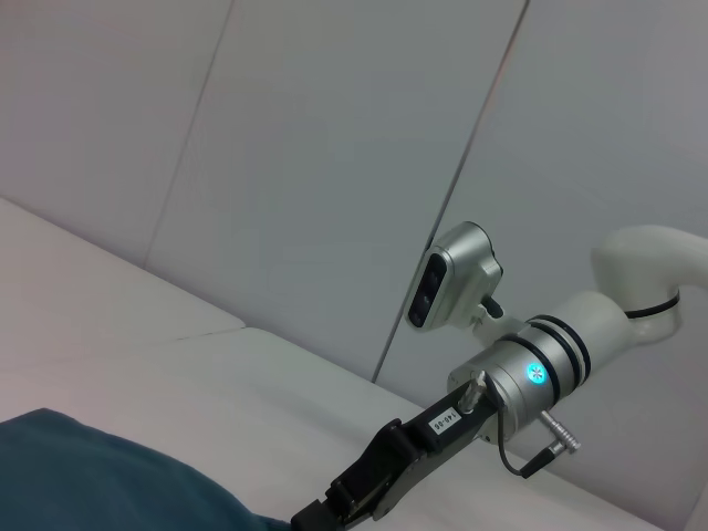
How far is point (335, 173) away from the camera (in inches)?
34.75

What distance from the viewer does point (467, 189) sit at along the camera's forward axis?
32.44 inches

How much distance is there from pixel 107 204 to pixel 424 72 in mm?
502

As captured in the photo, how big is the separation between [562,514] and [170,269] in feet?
1.987

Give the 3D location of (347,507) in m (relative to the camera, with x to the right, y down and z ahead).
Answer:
(0.001, 0.147, 0.421)

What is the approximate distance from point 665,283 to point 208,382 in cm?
41.6

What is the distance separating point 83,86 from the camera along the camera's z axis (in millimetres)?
1011

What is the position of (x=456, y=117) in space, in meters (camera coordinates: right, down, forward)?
(0.134, -0.186, 0.825)

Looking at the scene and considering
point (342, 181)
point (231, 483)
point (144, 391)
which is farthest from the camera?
point (342, 181)

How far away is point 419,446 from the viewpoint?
17.16 inches

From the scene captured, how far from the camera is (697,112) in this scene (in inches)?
28.81

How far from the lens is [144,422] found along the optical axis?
53.5 centimetres

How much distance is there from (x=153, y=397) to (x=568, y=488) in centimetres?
46.4

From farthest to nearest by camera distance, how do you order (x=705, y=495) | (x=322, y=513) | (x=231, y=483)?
(x=705, y=495) > (x=231, y=483) > (x=322, y=513)

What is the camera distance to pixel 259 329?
911 millimetres

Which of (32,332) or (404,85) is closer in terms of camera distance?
(32,332)

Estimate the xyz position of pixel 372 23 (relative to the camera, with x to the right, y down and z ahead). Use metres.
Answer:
(0.032, -0.312, 0.856)

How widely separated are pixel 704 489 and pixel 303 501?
489 mm

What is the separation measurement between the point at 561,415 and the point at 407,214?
0.303m

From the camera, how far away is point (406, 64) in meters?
0.843

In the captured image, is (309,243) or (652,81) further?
(309,243)

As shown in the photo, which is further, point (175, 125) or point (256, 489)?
point (175, 125)

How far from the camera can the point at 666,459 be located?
75.5 cm
